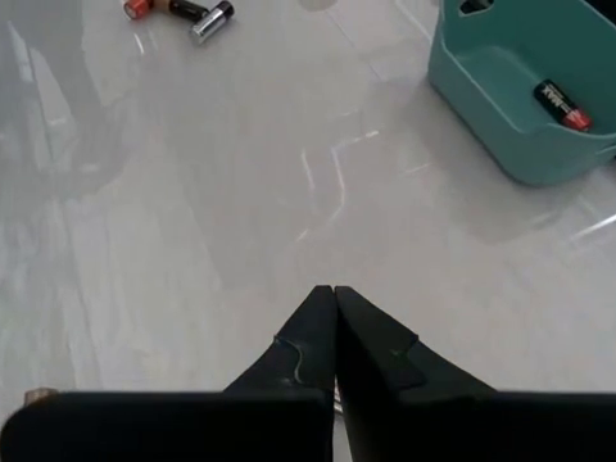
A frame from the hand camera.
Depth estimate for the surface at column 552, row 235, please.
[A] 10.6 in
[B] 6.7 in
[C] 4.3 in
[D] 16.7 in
[A] 10.6 in
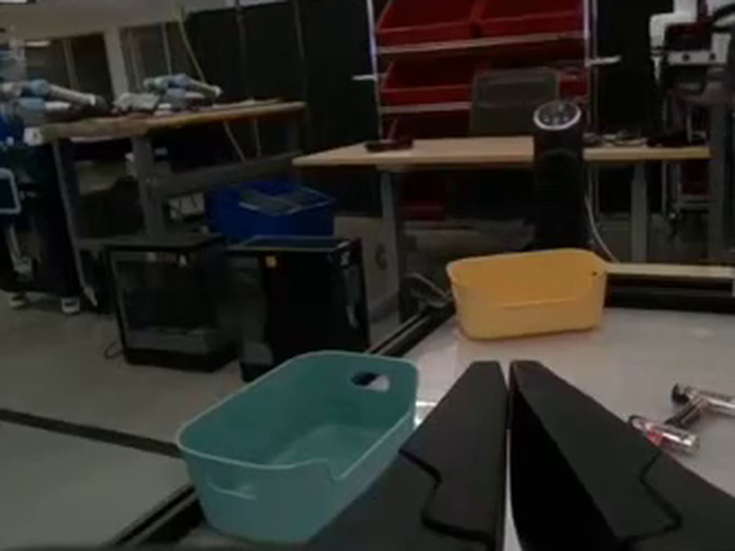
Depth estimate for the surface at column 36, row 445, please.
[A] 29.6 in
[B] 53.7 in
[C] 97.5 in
[C] 97.5 in
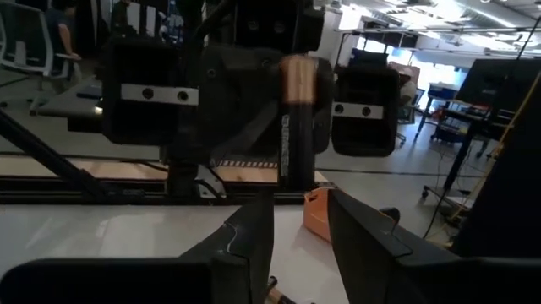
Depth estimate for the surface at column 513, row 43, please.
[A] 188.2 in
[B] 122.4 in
[A] 188.2 in
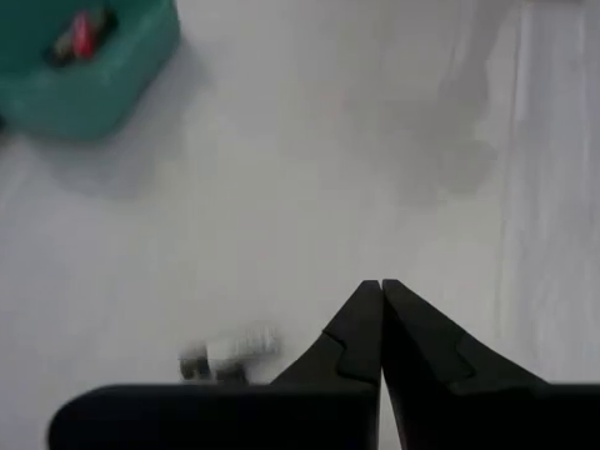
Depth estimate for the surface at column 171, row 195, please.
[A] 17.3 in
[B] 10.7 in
[B] 10.7 in
